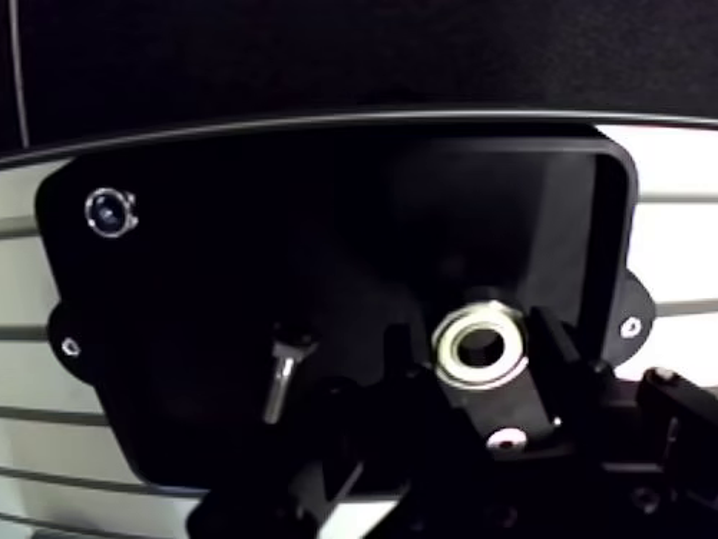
Question: At what distance from the camera does point <416, 73> appear? [cm] Roughly is fine. Just the number.
Answer: 17

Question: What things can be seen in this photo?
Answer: A black tray on a pale slatted surface holds a bolt, a shiny metal ring and a small round metal part, with a dark gripper in front.

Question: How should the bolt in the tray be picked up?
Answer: Close the fingers gently across the sides of its shank and lift it straight up, keeping clear of the tray floor.

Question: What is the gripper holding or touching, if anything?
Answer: Nothing clearly; its fingers are around the metal ring

